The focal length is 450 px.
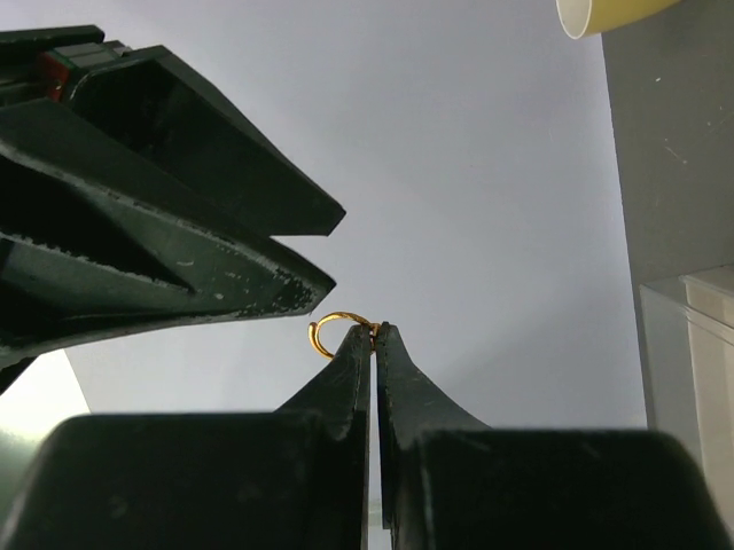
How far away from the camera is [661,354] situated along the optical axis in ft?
1.27

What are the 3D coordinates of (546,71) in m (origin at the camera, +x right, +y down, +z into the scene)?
(0.236, -0.278, 0.604)

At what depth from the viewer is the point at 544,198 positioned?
0.65 m

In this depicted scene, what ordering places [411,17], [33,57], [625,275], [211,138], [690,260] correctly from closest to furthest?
[33,57], [211,138], [690,260], [411,17], [625,275]

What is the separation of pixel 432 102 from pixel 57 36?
22.31 inches

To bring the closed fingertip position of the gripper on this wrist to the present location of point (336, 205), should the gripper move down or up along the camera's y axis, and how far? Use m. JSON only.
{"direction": "up", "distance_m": 0.045}

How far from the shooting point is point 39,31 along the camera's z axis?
0.11 m

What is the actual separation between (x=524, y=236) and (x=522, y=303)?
0.10m

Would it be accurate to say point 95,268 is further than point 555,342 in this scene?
No

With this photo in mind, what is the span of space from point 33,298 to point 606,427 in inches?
5.60

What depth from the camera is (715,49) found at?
1.229 ft

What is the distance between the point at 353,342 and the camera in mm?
123

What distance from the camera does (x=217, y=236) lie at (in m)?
0.11

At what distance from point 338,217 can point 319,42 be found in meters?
0.55

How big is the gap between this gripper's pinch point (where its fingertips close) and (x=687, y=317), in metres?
0.34

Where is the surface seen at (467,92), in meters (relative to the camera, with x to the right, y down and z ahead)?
(0.131, -0.255, 0.619)

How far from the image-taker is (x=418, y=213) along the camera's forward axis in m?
0.67

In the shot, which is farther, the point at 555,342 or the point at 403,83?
the point at 555,342

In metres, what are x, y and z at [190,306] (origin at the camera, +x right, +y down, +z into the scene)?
(-0.051, 0.009, 0.124)

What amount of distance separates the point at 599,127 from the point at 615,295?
25.0 cm

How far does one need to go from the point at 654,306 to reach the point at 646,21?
1.003 ft

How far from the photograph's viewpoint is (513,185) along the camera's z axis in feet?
2.13

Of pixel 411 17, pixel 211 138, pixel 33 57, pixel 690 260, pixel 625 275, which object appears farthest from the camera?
pixel 625 275

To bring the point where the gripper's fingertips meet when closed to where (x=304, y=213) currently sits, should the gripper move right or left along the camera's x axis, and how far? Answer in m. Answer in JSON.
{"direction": "left", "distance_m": 0.026}

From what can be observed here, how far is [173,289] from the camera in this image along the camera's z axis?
121 millimetres

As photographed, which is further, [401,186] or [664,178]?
[401,186]

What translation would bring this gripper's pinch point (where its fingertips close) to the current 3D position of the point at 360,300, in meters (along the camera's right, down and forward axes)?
(-0.020, 0.021, 0.566)
